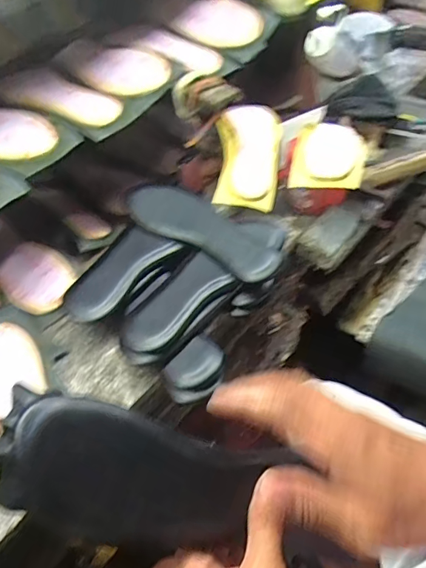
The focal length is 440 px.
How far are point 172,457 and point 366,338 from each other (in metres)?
0.49

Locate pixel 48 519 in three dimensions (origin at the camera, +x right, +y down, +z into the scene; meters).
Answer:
(-0.107, 0.152, 0.288)

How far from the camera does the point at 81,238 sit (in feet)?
2.22

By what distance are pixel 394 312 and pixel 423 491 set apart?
0.51 metres

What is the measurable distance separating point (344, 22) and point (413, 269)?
485 millimetres

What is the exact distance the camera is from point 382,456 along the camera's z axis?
28.0 centimetres

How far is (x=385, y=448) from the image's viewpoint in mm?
286

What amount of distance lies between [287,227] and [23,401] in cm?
45.0

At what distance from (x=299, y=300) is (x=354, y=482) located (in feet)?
1.66

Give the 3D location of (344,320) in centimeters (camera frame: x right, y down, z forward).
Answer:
(22.4, 6.1, 75.7)

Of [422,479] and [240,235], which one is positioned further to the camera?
[240,235]

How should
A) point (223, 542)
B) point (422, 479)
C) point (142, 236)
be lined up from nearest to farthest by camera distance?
point (422, 479) → point (223, 542) → point (142, 236)

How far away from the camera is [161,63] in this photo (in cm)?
62.3

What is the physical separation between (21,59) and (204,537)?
2.874ft

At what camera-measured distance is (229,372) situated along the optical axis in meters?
0.63

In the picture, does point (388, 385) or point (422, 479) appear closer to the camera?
point (422, 479)

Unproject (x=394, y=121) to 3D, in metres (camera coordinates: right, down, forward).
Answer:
(0.321, -0.286, 0.785)

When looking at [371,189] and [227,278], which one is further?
[371,189]

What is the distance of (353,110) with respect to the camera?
2.546 ft

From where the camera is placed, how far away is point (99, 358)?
544 mm

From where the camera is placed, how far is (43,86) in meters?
0.63

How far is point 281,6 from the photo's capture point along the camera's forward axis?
719mm

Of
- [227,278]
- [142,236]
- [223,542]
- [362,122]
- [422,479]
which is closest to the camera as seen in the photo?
[422,479]
